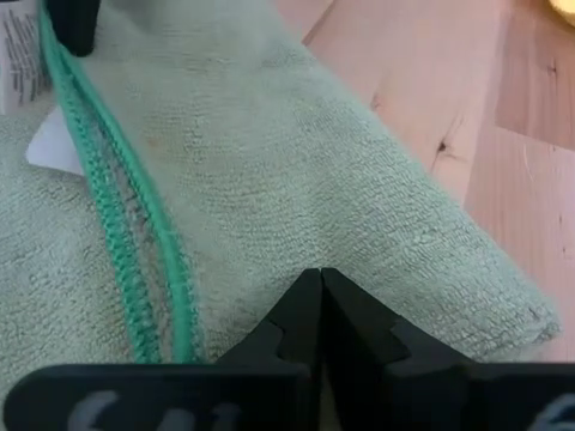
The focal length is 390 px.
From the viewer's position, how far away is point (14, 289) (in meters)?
0.10

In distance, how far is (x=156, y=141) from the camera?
0.13 m

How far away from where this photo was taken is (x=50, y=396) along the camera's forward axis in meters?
0.04

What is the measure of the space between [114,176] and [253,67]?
0.07m

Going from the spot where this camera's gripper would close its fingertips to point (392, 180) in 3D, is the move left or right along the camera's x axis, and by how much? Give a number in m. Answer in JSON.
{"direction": "right", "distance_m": 0.026}

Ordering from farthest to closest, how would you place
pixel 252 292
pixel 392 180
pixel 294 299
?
pixel 392 180 → pixel 252 292 → pixel 294 299

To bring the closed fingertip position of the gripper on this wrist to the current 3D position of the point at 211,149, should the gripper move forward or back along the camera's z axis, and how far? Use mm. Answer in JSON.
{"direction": "forward", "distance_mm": 24}

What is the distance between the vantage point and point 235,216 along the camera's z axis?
4.71 inches

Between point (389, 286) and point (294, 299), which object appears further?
point (389, 286)

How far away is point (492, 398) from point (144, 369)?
3.2cm

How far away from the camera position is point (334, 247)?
11.7 cm

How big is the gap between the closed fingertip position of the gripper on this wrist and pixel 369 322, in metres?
0.04

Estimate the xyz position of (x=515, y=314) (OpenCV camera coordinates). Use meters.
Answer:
(0.062, 0.027, 0.106)

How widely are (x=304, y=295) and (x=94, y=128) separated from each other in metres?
0.09

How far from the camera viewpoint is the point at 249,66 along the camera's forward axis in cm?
15.4

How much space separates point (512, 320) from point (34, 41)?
0.18 meters

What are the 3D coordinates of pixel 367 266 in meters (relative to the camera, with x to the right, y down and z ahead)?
(0.023, 0.015, 0.114)

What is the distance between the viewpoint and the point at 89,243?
0.360 feet

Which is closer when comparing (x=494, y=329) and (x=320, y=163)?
(x=494, y=329)

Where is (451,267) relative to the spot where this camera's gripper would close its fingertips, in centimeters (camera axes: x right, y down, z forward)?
(3.9, -0.5, 0.2)

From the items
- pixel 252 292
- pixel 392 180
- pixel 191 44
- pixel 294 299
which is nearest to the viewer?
pixel 294 299

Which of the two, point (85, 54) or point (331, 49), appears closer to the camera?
point (85, 54)

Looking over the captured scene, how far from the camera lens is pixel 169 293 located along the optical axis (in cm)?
10.4

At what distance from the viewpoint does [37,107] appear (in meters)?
0.13

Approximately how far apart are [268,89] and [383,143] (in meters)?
0.05

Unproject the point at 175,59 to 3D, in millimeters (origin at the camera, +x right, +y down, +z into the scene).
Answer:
(-44, -62, 152)
